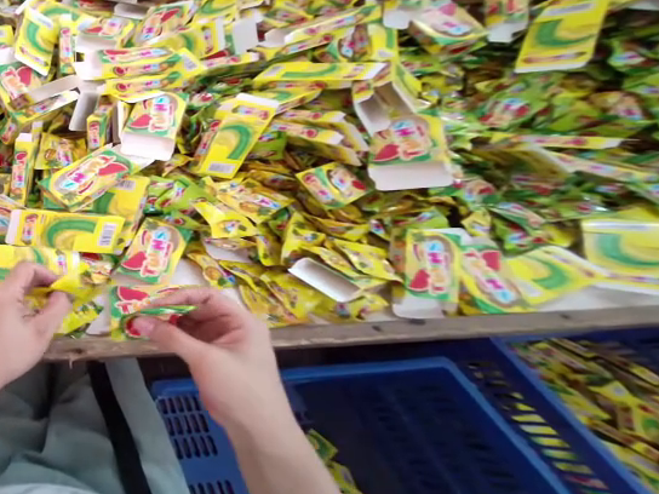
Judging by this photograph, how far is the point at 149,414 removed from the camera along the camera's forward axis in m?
0.495

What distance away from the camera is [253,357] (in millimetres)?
290

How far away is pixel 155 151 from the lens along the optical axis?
0.394 metres

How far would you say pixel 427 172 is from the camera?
20.87 inches

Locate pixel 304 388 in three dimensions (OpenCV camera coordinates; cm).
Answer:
(-4.7, 44.7, 116.2)

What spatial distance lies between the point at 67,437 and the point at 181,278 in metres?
0.269

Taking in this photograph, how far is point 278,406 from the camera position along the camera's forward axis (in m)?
0.287

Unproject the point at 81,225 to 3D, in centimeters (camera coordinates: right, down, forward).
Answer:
(-20.0, -1.9, 35.1)

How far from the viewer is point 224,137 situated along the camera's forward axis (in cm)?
45.6

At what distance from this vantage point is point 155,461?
1.458 feet

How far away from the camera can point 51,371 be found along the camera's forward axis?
482 mm

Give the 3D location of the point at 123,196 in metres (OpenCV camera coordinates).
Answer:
(-0.168, -0.062, 0.384)

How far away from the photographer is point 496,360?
100.9 centimetres
